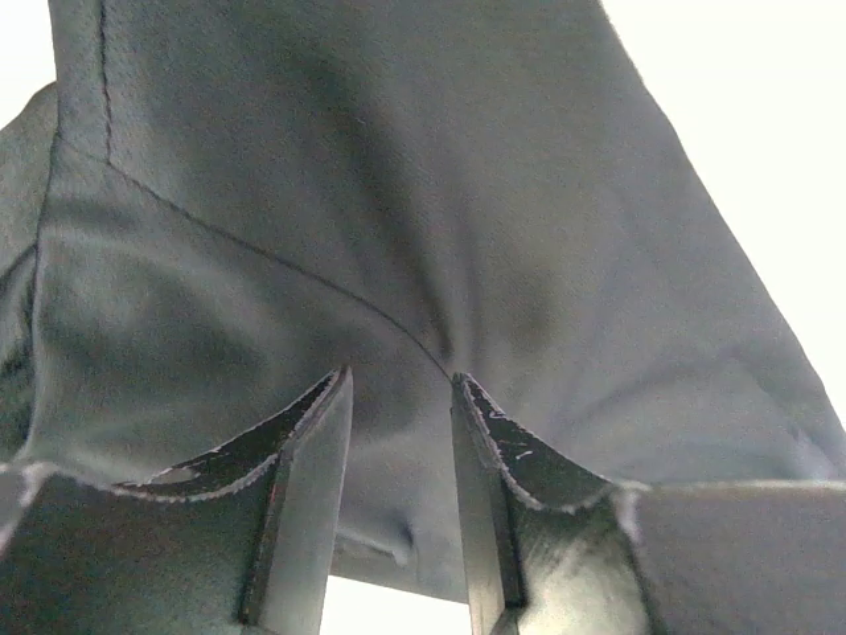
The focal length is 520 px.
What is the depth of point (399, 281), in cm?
16.3
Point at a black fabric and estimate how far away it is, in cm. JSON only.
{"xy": [418, 192], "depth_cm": 14.6}
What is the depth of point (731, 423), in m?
0.26
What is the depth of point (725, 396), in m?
0.25
